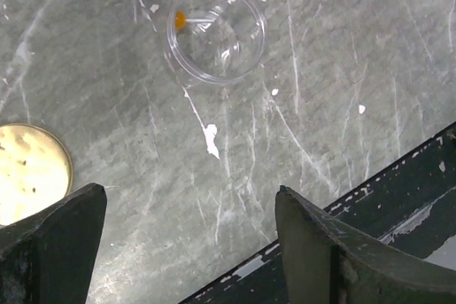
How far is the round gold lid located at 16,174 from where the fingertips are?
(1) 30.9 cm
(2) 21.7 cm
(2)
